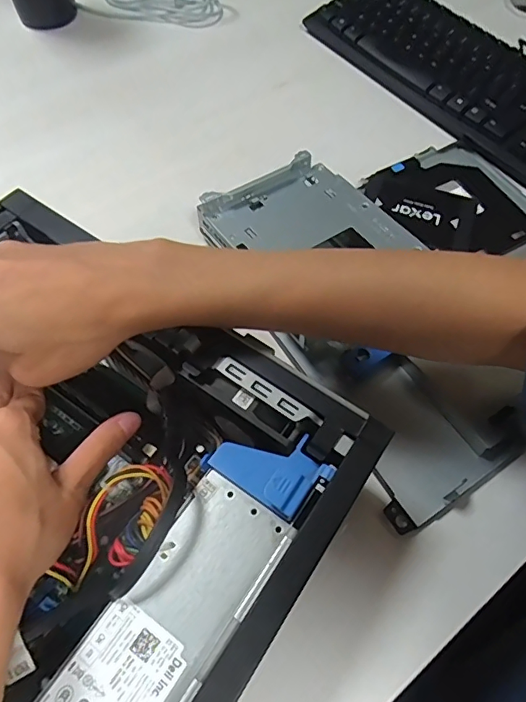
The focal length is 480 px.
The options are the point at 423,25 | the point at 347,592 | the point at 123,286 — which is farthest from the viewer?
the point at 423,25

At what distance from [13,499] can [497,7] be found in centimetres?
82.4

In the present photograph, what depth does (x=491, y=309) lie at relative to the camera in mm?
243

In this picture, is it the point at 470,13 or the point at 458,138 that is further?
the point at 470,13

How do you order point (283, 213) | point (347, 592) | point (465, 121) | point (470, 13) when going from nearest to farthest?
point (347, 592) → point (283, 213) → point (465, 121) → point (470, 13)

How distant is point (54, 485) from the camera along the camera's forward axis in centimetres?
24.1

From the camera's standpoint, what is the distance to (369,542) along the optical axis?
12.55 inches

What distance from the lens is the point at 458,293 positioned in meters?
0.246

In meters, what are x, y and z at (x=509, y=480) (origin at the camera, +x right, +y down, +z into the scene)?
(0.171, 0.090, 0.331)

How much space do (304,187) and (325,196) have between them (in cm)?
2.0

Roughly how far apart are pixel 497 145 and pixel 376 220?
0.635 ft

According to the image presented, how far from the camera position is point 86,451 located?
0.900ft

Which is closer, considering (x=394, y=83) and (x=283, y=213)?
(x=283, y=213)

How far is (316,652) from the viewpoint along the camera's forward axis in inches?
11.77

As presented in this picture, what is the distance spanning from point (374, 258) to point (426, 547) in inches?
7.59

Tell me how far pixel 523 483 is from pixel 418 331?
0.158m

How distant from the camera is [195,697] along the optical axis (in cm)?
20.4

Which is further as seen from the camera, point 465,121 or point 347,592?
point 465,121

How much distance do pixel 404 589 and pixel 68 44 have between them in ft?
2.200

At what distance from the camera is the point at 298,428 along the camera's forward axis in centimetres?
26.4

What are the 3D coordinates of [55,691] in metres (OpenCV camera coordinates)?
(-0.088, 0.145, 0.212)

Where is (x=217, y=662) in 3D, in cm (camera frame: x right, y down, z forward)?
(-1.9, 13.3, 21.0)

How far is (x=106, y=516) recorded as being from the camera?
0.994ft
